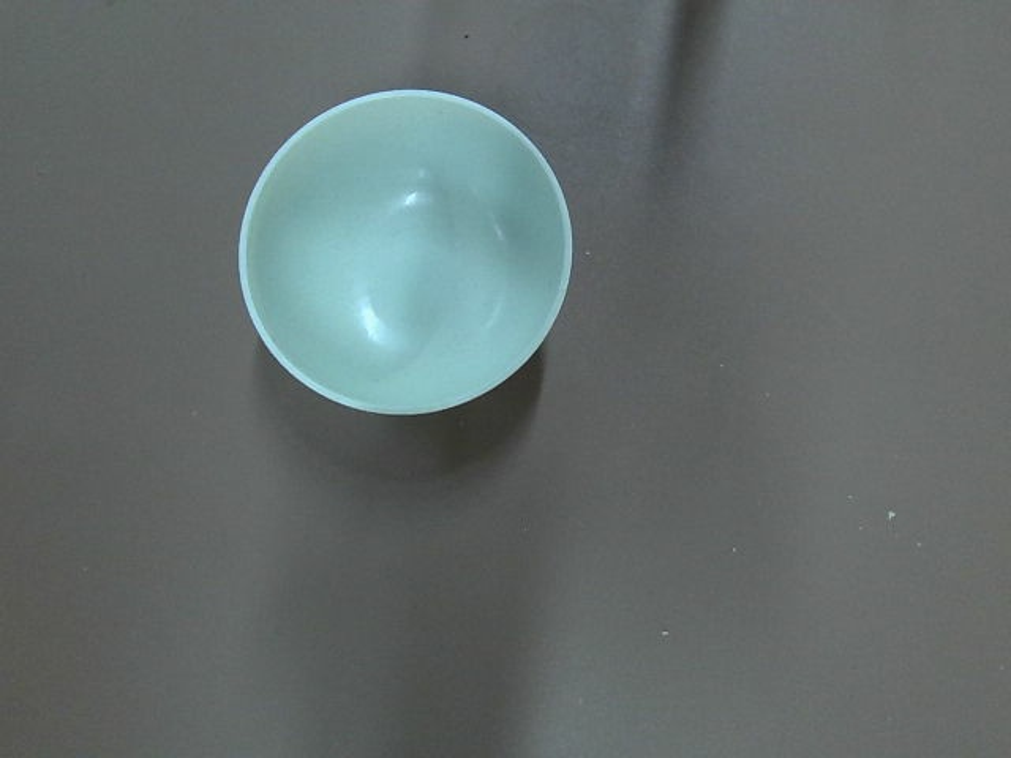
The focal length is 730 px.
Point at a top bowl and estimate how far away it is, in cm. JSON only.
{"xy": [405, 240], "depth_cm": 35.1}
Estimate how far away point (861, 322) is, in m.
0.342
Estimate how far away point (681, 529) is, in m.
0.334
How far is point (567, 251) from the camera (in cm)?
29.4
